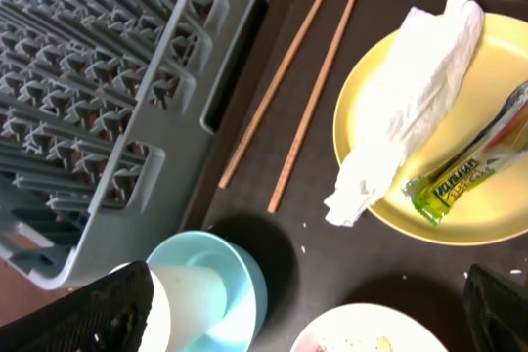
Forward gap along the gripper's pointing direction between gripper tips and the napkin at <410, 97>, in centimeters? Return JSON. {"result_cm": 17.4}
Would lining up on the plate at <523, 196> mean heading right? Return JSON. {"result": true}
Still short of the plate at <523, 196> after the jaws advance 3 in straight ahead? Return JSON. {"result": true}
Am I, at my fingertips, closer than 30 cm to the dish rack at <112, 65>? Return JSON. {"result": false}
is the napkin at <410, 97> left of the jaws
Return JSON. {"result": false}
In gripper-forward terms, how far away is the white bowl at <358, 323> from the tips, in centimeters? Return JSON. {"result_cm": 9.5}
